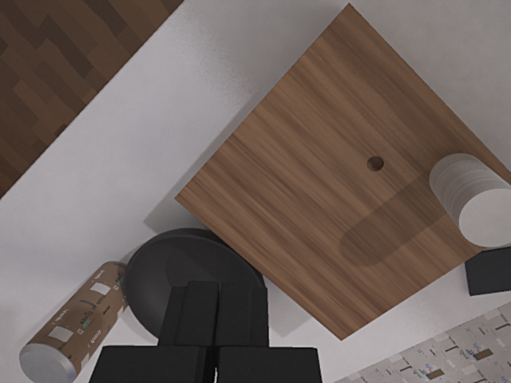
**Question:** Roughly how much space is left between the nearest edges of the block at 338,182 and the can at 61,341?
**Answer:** 5.8 inches.

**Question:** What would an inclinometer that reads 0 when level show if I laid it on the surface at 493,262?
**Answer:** 0 degrees.

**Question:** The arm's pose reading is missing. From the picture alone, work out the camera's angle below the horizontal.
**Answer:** 65 degrees.

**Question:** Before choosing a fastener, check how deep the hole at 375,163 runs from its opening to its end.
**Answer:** 0.3 inches.

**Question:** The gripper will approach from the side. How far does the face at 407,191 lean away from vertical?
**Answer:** 90 degrees.

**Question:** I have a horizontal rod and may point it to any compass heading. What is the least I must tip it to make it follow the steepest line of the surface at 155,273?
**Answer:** 36 degrees.

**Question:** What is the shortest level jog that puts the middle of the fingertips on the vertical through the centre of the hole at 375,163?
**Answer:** 2.8 inches.

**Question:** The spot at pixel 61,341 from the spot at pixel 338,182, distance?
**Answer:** 10.7 inches.

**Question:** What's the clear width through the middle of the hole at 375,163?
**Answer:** 0.5 inches.

